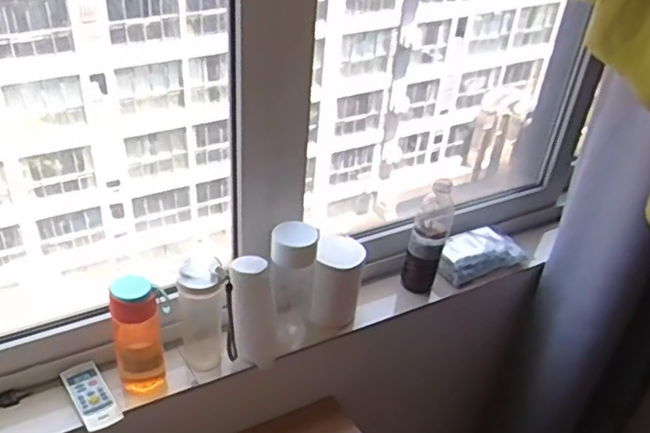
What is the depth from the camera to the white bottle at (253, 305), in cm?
100.6
